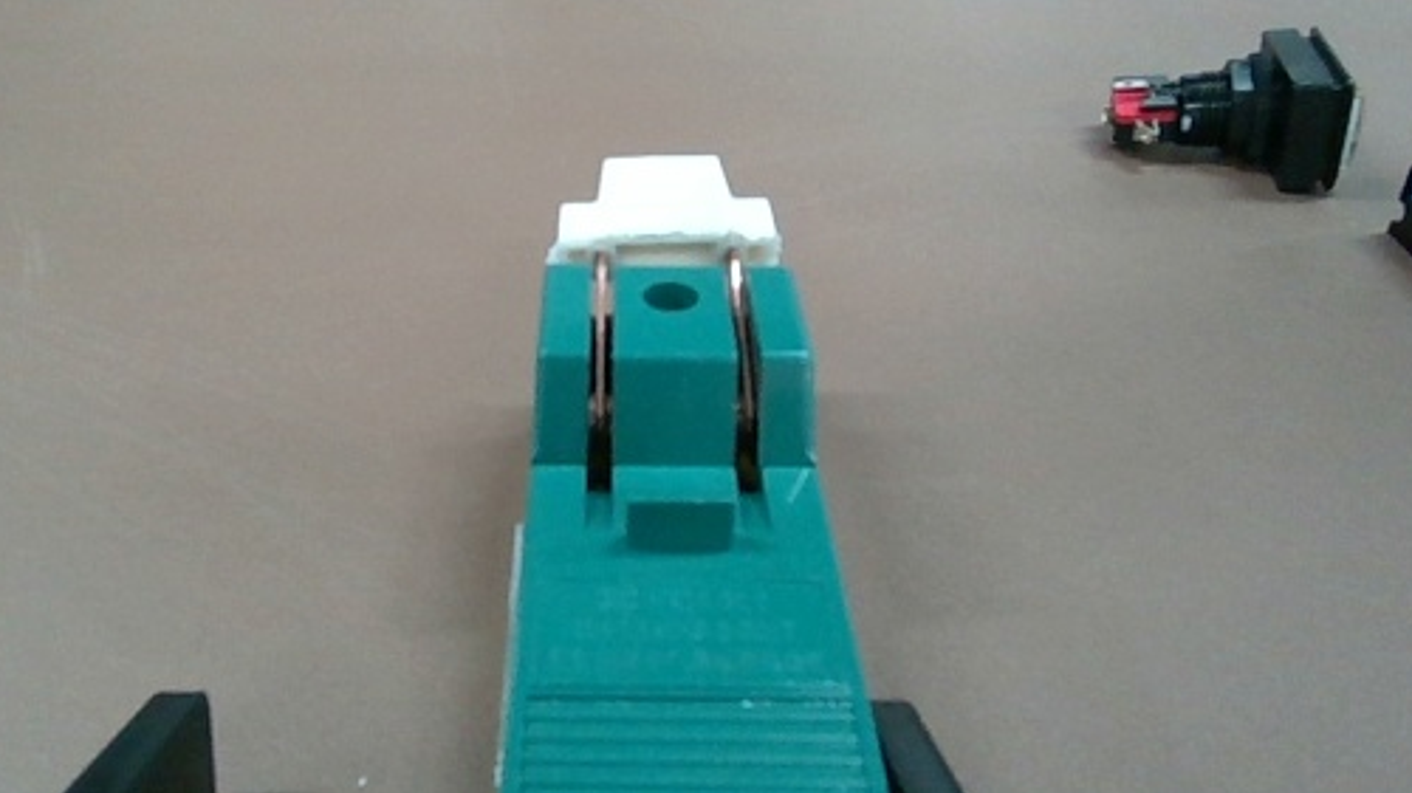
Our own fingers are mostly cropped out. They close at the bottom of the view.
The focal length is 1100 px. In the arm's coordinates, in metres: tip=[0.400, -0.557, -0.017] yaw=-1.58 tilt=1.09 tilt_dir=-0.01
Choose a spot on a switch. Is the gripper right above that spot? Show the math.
Switch: pixel (676, 706)
Where the gripper would land: (533, 761)
Offset right in the picture ≈ 0.019 m
Offset up in the picture ≈ -0.020 m (as if seen from straight overhead; perspective puts the point's pixel above the landing spot)
Picture right, in the arm's axes = (cos(yaw), sin(yaw)) = (cos(-1.58), sin(-1.58)) = (-0.009, -1.000)
Picture up, in the arm's axes = (-sin(yaw), cos(yaw)) = (1.000, -0.009)
Move = offset right × picture right + offset up × picture up = 0.019 × (-0.009, -1.000) + (-0.020) × (1.000, -0.009) = (-0.020, -0.019) m
Goal = tip + move = (0.400, -0.557) + (-0.020, -0.019) = (0.380, -0.576) m
Distance to move = √((-0.020)² + (-0.019)²) = 0.028 m
Lined up (within 0.02 m)? 0.028 ≥ 0.02, so no
